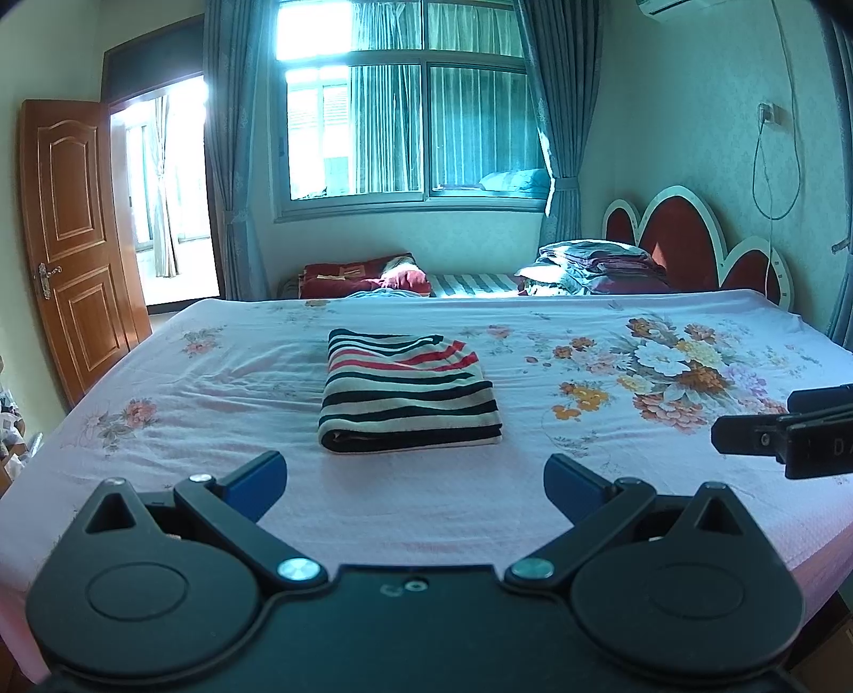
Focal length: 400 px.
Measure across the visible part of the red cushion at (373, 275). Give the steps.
Physical size ≈ 63.9 cm
Edge pixels: (300, 277), (425, 274)
Size in the image = √((425 - 300)² + (277 - 274)²) = 125 px
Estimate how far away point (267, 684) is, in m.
0.04
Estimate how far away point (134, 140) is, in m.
2.98
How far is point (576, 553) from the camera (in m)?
0.06
